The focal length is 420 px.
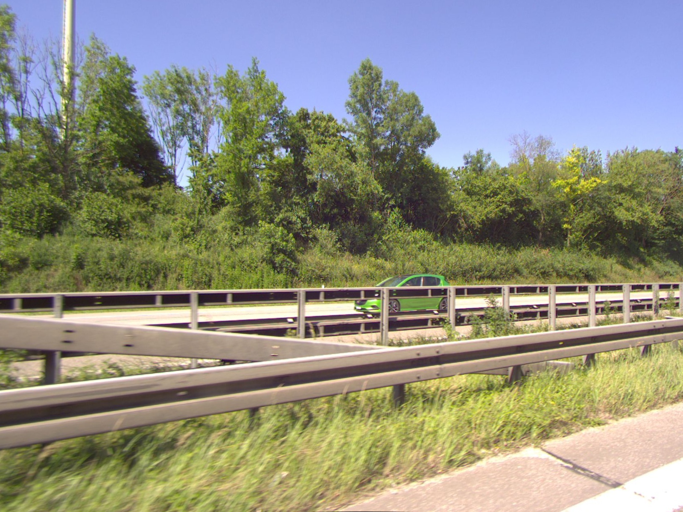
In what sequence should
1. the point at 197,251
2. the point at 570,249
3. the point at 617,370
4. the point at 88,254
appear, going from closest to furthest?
the point at 617,370 → the point at 88,254 → the point at 197,251 → the point at 570,249

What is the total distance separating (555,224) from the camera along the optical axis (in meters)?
49.4

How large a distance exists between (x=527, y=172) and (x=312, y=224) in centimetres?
2549

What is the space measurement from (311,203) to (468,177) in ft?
55.6

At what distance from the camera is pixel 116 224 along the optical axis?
25.9 metres

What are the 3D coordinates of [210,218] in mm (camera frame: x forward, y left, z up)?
(29680, 9036, 2485)

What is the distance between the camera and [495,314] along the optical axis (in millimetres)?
7143

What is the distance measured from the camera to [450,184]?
39313mm

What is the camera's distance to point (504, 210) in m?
40.5

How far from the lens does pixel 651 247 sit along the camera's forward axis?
53.9 meters

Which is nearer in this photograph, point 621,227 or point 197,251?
point 197,251

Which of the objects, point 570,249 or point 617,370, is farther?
point 570,249

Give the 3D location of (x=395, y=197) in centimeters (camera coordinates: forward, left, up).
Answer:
(3718, -486, 502)

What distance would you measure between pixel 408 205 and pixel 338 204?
431 inches

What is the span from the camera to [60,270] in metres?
22.1

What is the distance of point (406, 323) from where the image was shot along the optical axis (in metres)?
6.64

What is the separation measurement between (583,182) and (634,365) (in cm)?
5012

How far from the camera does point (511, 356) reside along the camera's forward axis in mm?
4193

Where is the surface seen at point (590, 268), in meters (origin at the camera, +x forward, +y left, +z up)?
(41.93, -25.58, -1.25)

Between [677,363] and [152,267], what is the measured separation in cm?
2426

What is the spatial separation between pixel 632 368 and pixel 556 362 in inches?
32.6

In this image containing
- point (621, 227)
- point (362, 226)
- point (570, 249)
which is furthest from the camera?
point (621, 227)

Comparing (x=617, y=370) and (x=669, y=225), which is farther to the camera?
(x=669, y=225)
